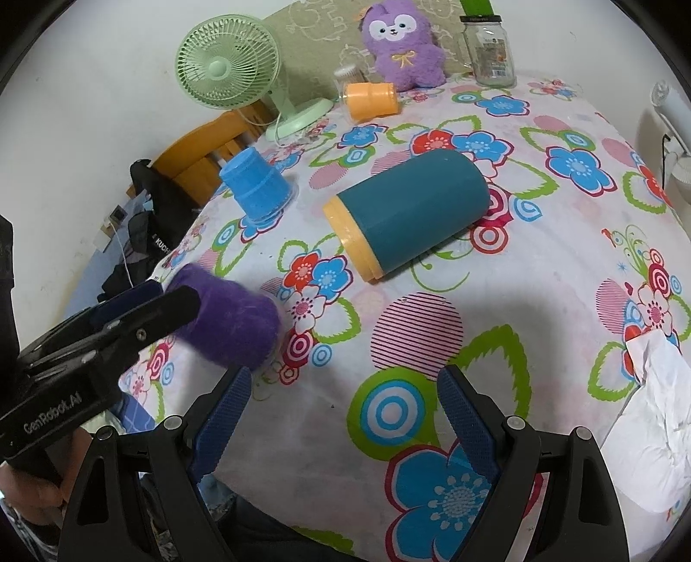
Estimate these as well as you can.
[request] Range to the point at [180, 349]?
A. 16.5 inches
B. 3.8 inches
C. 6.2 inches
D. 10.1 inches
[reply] D. 10.1 inches
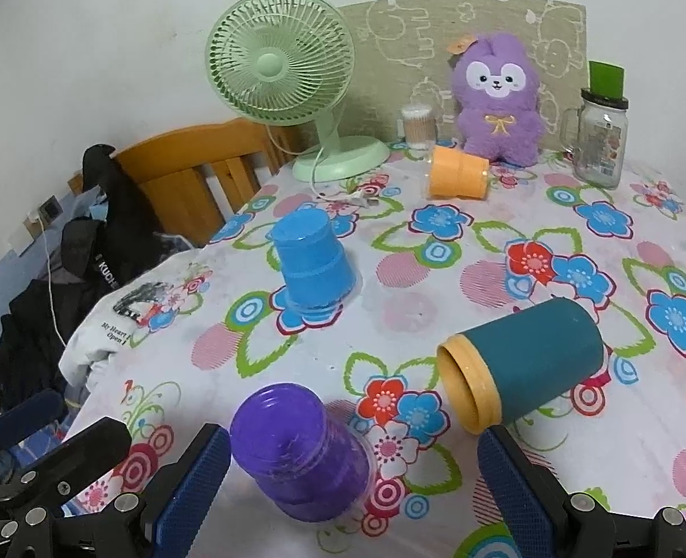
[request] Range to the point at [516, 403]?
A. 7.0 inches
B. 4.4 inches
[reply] A. 7.0 inches
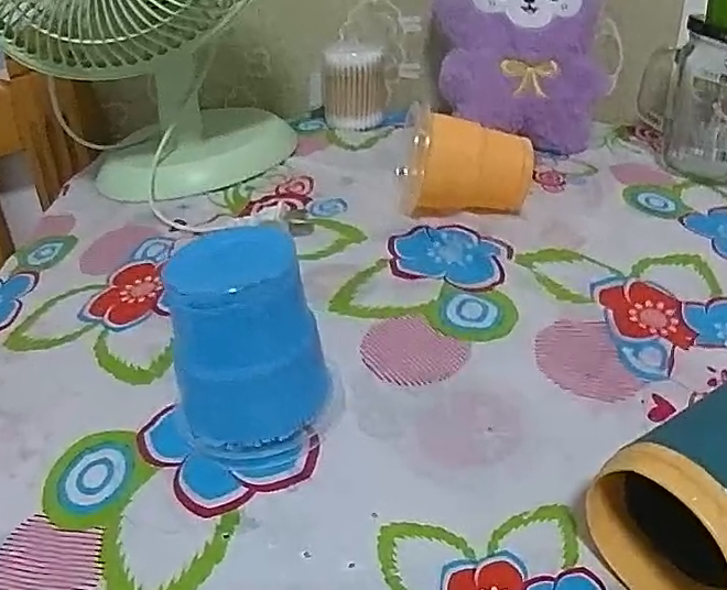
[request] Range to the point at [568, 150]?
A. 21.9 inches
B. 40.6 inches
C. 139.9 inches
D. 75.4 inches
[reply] A. 21.9 inches
